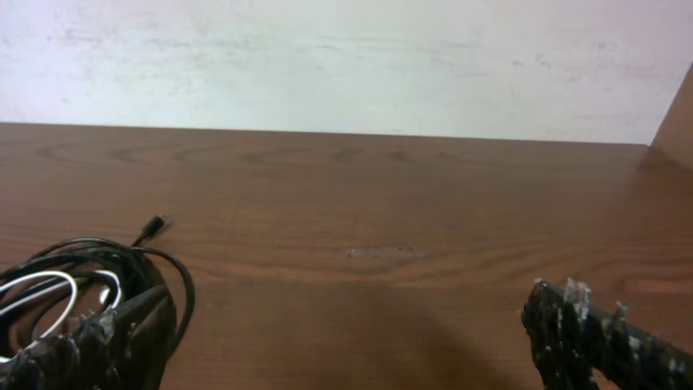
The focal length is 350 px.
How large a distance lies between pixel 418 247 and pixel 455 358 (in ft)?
0.41

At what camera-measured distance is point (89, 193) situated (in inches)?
17.04

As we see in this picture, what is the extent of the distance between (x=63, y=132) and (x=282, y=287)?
0.52 metres

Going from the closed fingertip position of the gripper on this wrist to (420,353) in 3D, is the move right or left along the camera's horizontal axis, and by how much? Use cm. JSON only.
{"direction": "right", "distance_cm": 5.9}

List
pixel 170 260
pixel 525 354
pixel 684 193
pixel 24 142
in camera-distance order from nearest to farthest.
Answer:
pixel 525 354 < pixel 170 260 < pixel 684 193 < pixel 24 142

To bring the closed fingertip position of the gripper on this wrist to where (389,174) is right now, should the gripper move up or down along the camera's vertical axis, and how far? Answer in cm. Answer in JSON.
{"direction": "up", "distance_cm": 6.1}

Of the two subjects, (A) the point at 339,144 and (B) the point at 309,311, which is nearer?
(B) the point at 309,311

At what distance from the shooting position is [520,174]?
51.0 cm

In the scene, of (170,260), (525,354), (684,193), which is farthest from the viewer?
(684,193)

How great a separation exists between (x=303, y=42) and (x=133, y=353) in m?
0.53

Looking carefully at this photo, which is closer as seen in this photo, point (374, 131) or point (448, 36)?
point (448, 36)

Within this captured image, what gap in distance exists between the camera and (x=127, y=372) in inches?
3.09

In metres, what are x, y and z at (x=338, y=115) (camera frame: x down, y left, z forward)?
(-0.133, 0.008, 0.598)

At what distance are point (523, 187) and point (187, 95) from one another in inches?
21.13

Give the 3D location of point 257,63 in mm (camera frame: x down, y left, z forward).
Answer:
(-205, 136, 553)

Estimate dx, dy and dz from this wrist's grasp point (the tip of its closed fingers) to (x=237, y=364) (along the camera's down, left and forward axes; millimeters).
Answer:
(90, 77, 160)

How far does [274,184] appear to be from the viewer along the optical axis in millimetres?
466

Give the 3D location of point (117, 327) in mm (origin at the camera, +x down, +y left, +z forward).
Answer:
(28, 47, 72)

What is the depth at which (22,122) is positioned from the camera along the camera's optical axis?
604 millimetres

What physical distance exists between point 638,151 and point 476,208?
15.40 inches

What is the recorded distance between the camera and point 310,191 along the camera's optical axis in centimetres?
45.4

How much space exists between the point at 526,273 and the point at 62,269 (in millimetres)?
436

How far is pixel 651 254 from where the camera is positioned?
1.219 feet

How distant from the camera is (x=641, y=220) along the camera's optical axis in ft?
1.39

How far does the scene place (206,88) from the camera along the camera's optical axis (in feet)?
1.88

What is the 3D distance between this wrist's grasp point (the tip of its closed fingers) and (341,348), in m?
0.19

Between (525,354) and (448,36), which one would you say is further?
(448,36)
